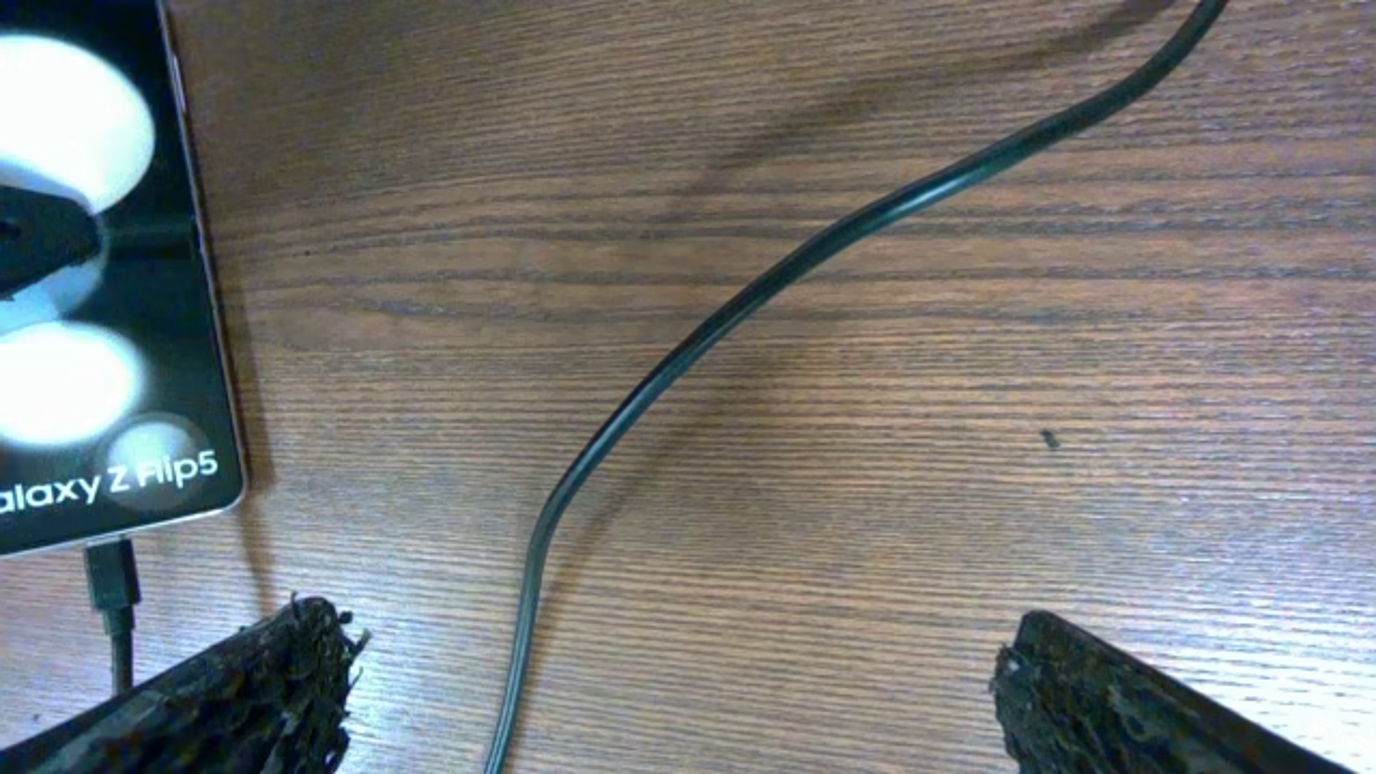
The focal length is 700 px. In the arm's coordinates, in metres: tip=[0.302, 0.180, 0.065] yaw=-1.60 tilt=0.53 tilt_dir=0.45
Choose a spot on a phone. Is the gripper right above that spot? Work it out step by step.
Phone: pixel (121, 448)
Where the gripper would land: (764, 540)
Error right in the picture ≈ -0.185 m
Error up in the picture ≈ 0.019 m
Picture right, in the arm's axes = (cos(yaw), sin(yaw)) = (cos(-1.60), sin(-1.60)) = (-0.029, -1.000)
Picture up, in the arm's axes = (-sin(yaw), cos(yaw)) = (1.000, -0.029)
Move = error right * picture right + error up * picture up = -0.185 * (-0.029, -1.000) + 0.019 * (1.000, -0.029) = (0.024, 0.184) m
Goal = tip + move = (0.302, 0.180) + (0.024, 0.184) = (0.326, 0.364) m
Length of the move = sqrt(0.024^2 + 0.184^2) = 0.186 m
Lined up (within 0.02 m)? 0.186 >= 0.02, so no
